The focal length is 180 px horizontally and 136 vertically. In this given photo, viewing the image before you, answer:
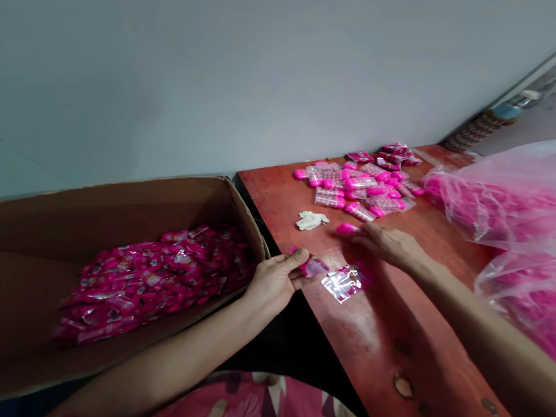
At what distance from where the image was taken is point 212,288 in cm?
60.5

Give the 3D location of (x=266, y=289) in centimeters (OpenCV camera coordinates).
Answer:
(-1.5, 13.5, 23.3)

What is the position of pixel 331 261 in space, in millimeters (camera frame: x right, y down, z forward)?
(100, 131, 341)

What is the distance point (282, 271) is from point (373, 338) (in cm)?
19.9

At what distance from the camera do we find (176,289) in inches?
23.27

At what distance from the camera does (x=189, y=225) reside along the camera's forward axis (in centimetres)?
67.4

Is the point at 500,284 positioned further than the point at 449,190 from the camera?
No

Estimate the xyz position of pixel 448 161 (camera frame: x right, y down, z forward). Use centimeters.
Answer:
(60.2, -22.2, 63.1)

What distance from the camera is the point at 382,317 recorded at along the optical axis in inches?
11.41

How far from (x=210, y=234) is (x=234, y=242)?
0.306 feet

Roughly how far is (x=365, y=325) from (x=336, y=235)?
0.20 meters

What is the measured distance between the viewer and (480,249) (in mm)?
405

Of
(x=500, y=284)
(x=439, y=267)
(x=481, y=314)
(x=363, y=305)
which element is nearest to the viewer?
(x=481, y=314)

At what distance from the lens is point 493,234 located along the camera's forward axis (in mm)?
385

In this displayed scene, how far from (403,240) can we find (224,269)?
0.56 meters

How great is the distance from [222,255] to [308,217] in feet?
1.20

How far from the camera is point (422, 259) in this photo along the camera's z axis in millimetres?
263

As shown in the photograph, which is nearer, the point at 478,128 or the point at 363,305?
the point at 363,305

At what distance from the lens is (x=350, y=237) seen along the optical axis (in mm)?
369

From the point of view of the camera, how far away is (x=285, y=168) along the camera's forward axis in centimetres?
50.6

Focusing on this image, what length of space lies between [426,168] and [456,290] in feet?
1.79

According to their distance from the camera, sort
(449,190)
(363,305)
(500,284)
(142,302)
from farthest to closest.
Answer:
(142,302) > (449,190) > (500,284) > (363,305)
